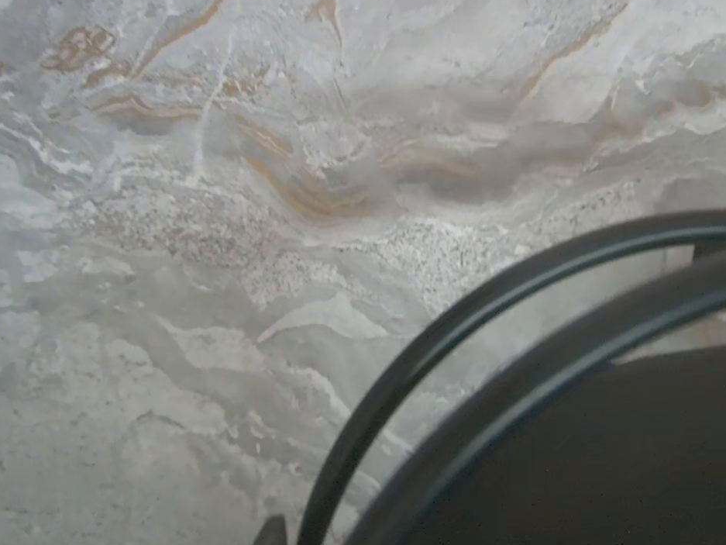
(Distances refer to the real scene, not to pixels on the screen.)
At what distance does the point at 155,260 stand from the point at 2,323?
44 millimetres

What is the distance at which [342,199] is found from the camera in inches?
6.76

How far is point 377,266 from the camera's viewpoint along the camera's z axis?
16.6 cm

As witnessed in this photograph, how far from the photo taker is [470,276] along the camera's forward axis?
168 millimetres

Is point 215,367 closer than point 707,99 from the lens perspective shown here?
Yes

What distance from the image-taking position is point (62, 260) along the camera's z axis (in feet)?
0.516

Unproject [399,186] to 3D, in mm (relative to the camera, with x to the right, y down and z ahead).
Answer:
(12, -27, 175)

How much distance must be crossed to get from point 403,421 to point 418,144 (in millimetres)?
87

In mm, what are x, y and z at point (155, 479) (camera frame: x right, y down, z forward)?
(-55, 51, 142)

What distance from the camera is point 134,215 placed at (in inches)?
6.45

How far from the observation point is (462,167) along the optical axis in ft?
0.590

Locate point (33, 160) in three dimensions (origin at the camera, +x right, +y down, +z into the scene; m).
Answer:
(-0.105, -0.034, 0.166)

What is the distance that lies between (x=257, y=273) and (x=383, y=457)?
0.206 feet

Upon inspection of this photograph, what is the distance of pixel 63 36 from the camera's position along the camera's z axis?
0.181 metres

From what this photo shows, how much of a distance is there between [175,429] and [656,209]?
17.1 cm

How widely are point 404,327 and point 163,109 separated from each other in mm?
106

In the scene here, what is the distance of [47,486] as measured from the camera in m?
0.139

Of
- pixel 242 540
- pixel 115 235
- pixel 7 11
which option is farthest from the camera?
pixel 7 11

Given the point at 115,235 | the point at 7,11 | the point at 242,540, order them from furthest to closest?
1. the point at 7,11
2. the point at 115,235
3. the point at 242,540

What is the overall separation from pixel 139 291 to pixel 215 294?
2.2 centimetres

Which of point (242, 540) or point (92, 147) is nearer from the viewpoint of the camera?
point (242, 540)

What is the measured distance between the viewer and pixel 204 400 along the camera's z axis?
0.149 m

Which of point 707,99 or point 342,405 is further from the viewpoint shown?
point 707,99
